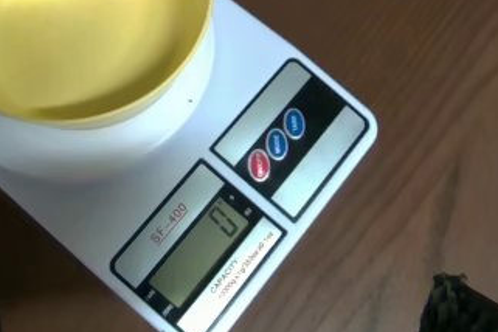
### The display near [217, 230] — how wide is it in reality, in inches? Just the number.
0.7

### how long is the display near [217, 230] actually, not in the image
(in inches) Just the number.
2.0

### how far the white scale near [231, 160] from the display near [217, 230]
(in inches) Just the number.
1.4

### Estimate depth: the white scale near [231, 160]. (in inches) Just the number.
9.8

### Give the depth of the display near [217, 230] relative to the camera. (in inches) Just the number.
9.5

